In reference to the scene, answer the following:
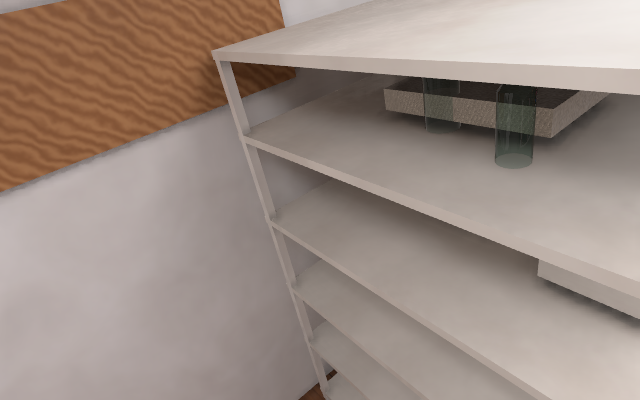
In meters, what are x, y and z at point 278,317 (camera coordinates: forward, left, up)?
(2.039, 0.212, -0.600)

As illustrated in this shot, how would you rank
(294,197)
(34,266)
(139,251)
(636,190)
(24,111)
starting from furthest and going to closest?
(294,197), (139,251), (34,266), (24,111), (636,190)

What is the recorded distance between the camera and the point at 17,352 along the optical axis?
1339mm

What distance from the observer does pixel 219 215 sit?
1.656 m

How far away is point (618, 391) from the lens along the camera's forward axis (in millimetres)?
812

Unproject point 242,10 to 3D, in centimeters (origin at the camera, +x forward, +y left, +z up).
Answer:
(143.4, 27.9, 68.1)

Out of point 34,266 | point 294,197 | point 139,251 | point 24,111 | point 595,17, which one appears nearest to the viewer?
point 595,17

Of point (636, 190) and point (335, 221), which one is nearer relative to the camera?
point (636, 190)

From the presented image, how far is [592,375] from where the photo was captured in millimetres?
850

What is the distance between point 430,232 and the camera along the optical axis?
54.06 inches

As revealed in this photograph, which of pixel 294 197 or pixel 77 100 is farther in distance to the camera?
pixel 294 197

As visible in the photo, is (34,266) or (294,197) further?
(294,197)

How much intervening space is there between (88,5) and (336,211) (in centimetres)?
105.8

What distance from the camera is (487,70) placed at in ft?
1.983

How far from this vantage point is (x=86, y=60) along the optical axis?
3.911 ft

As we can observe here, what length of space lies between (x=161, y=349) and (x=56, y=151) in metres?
0.912

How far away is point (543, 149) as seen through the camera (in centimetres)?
94.4

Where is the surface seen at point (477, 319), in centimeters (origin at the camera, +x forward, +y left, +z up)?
(103.0, -40.7, -30.8)

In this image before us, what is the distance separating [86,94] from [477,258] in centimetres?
129.5

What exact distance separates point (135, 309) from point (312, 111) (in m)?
1.031

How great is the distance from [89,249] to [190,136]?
52.6 centimetres

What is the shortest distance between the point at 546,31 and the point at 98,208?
4.486ft

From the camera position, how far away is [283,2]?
5.096 ft
